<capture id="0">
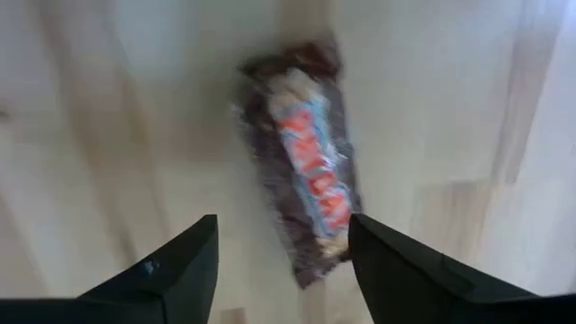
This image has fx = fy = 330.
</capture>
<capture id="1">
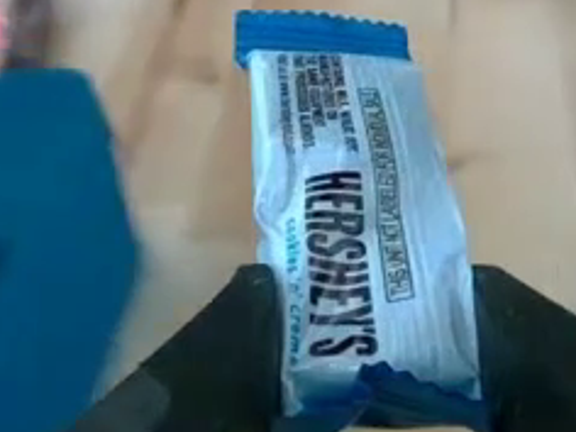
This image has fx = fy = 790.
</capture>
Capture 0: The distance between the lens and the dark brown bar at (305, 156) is 13 cm.
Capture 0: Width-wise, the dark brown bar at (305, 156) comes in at 4 cm.
